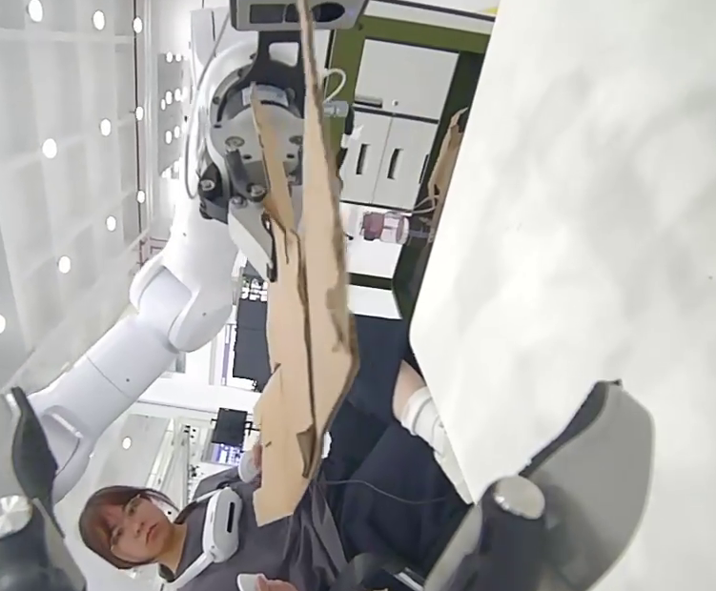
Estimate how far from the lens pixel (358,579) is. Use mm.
735 mm

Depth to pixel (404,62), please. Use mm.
1043 mm

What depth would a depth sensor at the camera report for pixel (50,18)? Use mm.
4667 mm

